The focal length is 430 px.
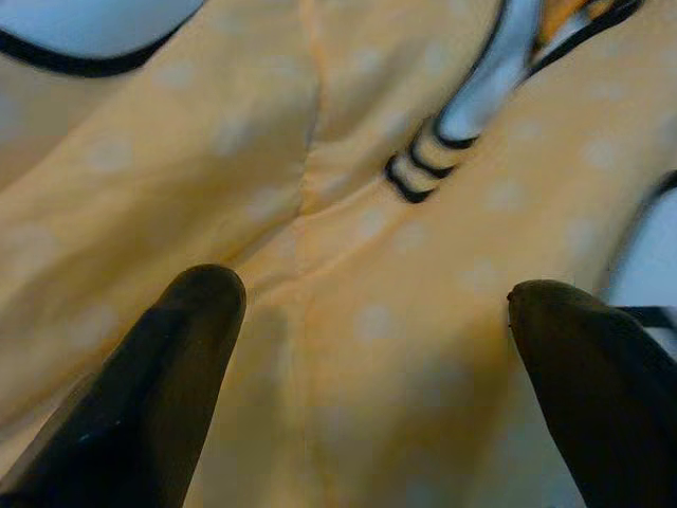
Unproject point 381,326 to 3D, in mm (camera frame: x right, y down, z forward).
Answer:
(10, 20, 117)

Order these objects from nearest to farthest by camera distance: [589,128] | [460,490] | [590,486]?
1. [590,486]
2. [460,490]
3. [589,128]

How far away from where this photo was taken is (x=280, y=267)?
131mm

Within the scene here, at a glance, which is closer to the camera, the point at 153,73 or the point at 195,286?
the point at 195,286

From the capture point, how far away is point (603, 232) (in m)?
0.126

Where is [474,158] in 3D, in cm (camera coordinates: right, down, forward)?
(4.4, -3.2, 14.4)

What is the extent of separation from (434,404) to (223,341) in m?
0.055

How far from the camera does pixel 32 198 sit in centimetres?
10.5

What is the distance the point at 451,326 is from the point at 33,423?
10.7 centimetres

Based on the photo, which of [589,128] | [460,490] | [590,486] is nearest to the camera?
[590,486]

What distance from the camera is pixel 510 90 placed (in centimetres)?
16.0

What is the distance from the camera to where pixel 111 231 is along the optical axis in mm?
109

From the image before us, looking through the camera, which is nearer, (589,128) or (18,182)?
(18,182)

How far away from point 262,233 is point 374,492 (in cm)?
7.7

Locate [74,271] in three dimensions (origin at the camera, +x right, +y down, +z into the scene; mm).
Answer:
(-67, 4, 106)

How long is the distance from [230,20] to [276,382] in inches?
4.57

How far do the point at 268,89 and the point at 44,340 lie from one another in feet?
0.317

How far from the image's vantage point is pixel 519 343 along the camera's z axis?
0.318ft

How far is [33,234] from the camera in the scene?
0.104 m

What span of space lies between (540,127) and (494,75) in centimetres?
2.9

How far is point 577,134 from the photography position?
14.5 centimetres

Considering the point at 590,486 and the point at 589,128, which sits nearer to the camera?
the point at 590,486

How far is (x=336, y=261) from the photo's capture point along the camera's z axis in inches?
5.19
